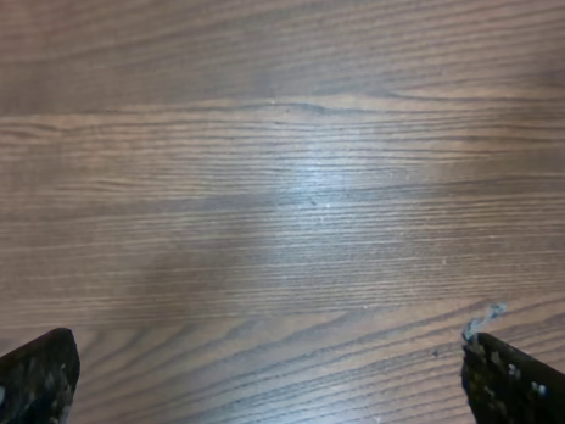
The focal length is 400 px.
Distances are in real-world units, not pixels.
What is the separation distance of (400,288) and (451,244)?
52 mm

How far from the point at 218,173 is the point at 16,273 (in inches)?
6.44

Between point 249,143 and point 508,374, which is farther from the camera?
point 249,143

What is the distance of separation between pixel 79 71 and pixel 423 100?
0.856 feet

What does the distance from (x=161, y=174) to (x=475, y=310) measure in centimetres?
25.7

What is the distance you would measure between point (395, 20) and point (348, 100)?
0.074 m

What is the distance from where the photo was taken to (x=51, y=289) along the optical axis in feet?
0.927

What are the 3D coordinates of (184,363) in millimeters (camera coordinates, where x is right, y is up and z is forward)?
(-72, -110, 287)

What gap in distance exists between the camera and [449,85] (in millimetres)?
308

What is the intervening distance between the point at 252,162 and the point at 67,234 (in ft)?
0.477

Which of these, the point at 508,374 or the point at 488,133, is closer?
the point at 508,374

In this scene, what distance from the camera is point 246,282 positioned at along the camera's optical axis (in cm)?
29.2

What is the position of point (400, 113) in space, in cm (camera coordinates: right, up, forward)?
(9.0, 7.5, 30.4)

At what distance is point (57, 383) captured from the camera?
8.5cm

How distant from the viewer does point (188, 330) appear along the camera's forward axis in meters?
0.288

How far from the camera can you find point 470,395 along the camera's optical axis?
0.310ft

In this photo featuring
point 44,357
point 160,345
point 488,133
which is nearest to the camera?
point 44,357

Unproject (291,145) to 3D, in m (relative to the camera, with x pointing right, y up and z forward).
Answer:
(0.007, 0.050, 0.298)

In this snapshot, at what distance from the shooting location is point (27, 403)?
7.6cm

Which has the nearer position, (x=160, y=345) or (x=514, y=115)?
(x=160, y=345)

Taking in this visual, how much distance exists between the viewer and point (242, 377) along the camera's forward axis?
0.289 m

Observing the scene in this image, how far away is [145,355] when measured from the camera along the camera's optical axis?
28.5cm

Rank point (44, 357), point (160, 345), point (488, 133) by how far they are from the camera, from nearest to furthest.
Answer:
point (44, 357), point (160, 345), point (488, 133)
